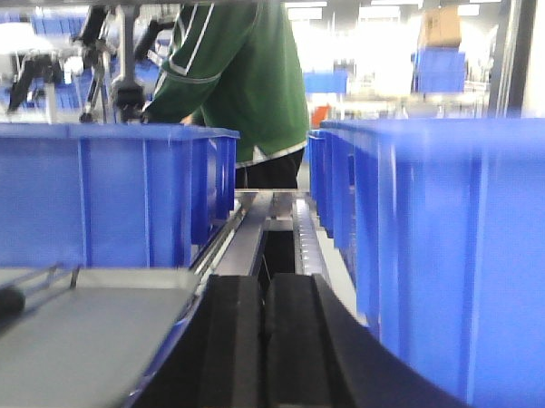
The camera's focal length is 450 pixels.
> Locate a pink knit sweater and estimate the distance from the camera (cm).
not in view
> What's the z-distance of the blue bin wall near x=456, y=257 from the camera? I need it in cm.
22.9 cm
